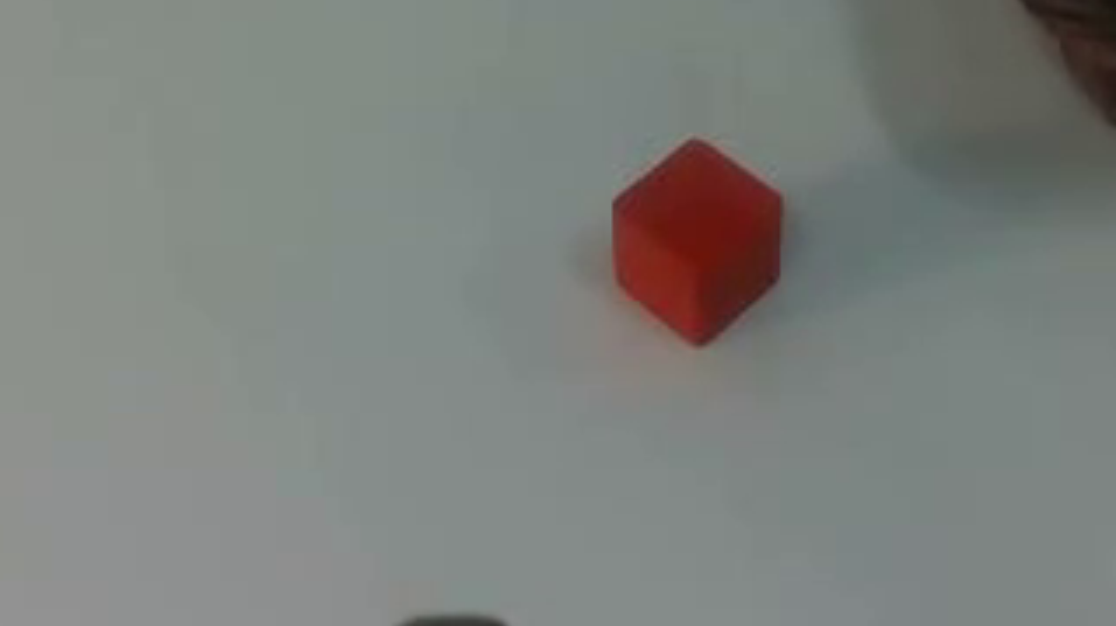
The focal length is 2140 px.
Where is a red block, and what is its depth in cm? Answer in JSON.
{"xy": [701, 218], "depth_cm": 47.4}
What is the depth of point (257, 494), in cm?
46.5
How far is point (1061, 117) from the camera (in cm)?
53.0
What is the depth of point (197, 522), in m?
0.461
